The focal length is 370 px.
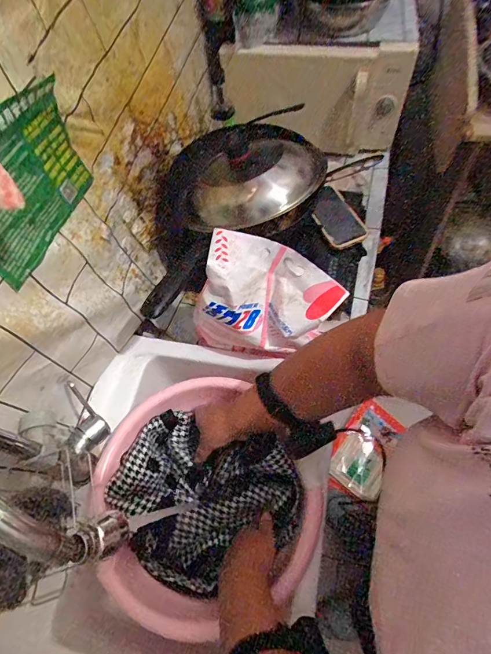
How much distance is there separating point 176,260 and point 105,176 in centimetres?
20.9

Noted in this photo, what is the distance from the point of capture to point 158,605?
1.589 feet

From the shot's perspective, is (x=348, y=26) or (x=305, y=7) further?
(x=305, y=7)

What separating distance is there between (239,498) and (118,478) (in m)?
0.189

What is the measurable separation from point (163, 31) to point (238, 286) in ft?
1.618

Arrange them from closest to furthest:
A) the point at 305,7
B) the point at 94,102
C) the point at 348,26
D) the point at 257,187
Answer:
1. the point at 94,102
2. the point at 257,187
3. the point at 348,26
4. the point at 305,7

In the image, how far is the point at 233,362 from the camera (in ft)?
2.169

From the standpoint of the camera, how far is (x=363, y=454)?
1.620 feet

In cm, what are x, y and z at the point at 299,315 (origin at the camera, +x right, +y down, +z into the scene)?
(8.3, -1.7, 56.3)

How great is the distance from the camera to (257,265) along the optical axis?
1.835 ft

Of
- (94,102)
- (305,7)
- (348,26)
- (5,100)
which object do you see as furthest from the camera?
(305,7)

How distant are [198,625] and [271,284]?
47.5 centimetres

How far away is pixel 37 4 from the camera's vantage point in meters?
0.403

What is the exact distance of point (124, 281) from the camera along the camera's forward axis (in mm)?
624

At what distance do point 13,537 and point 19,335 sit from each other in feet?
0.779

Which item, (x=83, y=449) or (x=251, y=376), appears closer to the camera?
(x=83, y=449)

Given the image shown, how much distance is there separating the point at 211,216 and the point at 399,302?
1.292ft

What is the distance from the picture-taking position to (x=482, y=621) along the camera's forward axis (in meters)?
0.233

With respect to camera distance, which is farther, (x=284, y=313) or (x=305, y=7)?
(x=305, y=7)

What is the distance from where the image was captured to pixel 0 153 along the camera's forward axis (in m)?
0.384

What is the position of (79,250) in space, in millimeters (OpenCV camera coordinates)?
(-235, -108, 520)

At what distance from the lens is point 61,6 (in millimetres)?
432

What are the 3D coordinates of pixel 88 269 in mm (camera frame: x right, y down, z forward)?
(-233, -84, 543)
